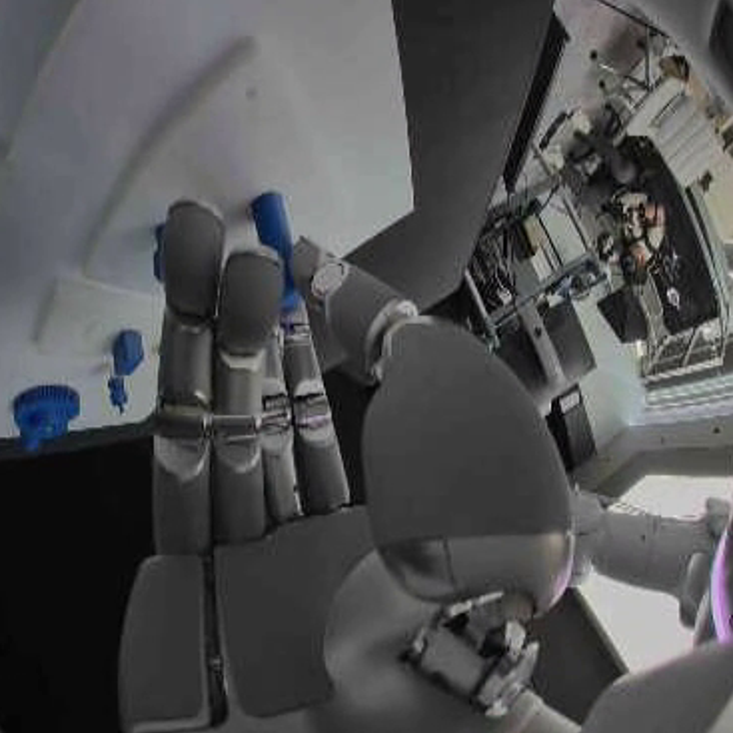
The camera is separated from the small blue peg at column 268, row 222 by 110 millimeters.
The camera is separated from pixel column 552, row 342 by 1103 millimeters.
Checking pixel column 248, row 98 against pixel column 544, row 342, the farther from the camera turns out to be pixel column 544, row 342.
Measured point to point, the small blue peg at column 268, row 222 and pixel column 574, row 376 are 1389 millimeters apart.
Pixel column 574, row 376 has a depth from the camera of 1049 millimeters.
